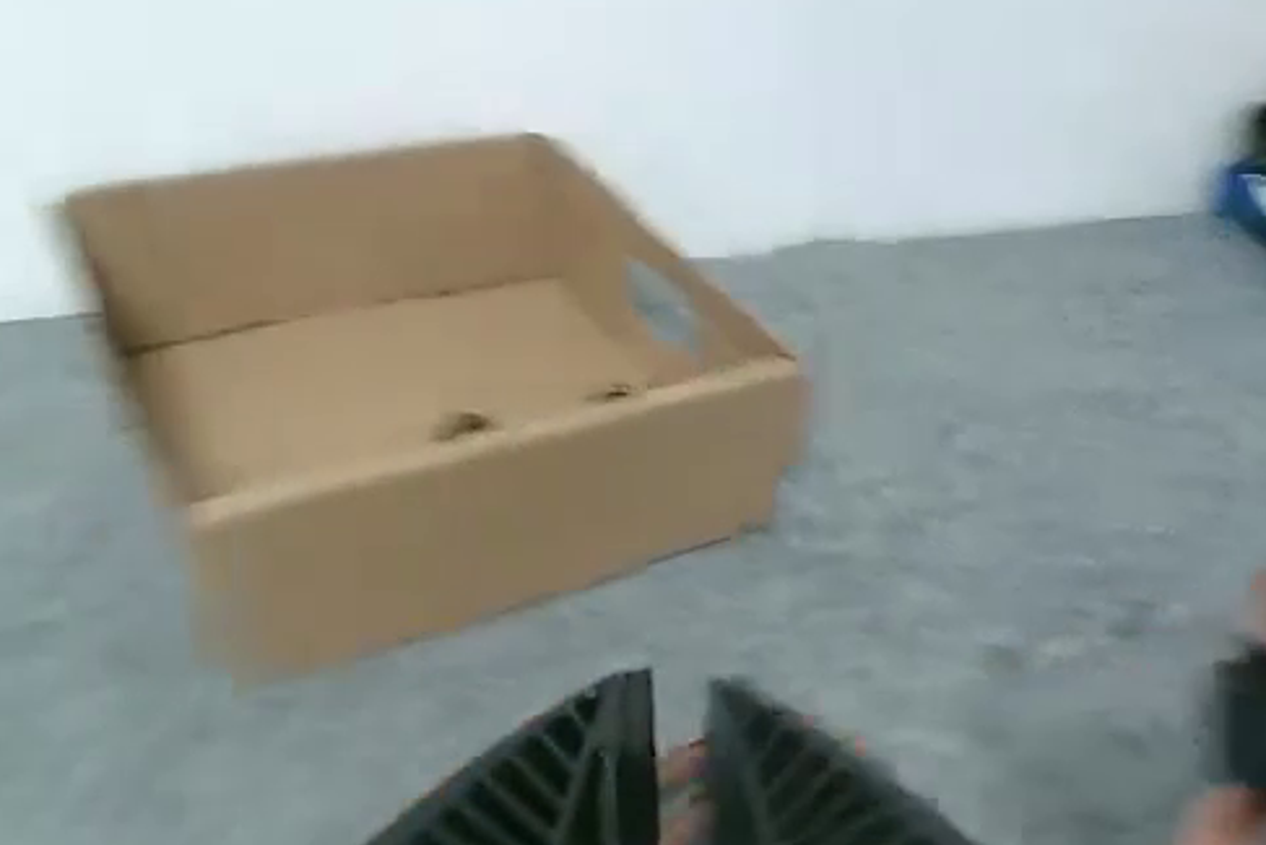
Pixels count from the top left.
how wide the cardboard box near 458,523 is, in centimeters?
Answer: roughly 20.1 cm
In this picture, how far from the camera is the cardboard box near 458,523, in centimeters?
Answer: roughly 33.2 cm
